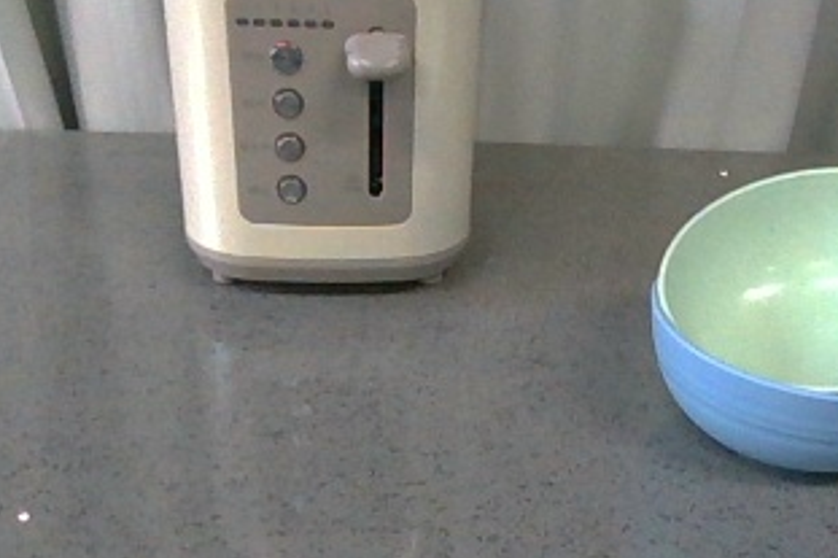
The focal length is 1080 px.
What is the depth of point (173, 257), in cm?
59.8
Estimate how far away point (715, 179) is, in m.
0.734
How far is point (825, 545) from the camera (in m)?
0.402
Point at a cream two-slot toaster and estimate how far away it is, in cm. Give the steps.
Position in the image: (319, 76)
Opposite edges: (171, 71), (475, 71)
Size in pixels = 475 - 171 = 304 px
Actual size ≈ 14.1 cm
Distance from the camera = focal length · actual size / size in pixels = 1080 · 14.1 / 304 = 50.1 cm
